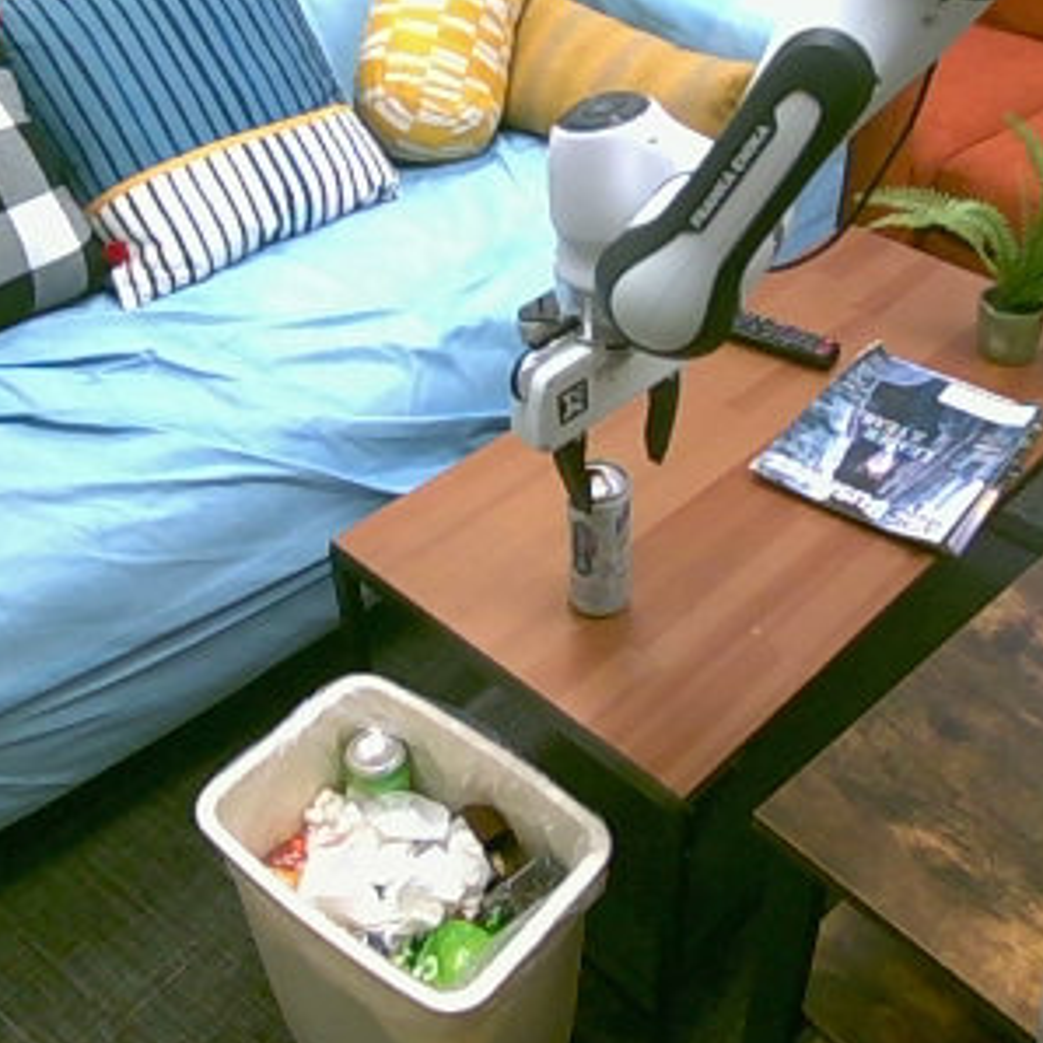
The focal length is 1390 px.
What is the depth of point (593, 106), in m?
0.990
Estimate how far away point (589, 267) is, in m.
1.017
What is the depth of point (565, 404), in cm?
105.9
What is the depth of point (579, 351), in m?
1.051
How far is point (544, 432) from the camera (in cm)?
105.5
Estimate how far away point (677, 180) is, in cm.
97.3
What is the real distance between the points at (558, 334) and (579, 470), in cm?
13.2
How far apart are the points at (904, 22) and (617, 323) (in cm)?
26.5
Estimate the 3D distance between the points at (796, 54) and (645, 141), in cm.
18.1
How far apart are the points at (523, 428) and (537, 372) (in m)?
0.052
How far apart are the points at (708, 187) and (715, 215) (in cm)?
1.8
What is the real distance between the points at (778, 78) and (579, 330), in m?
0.303
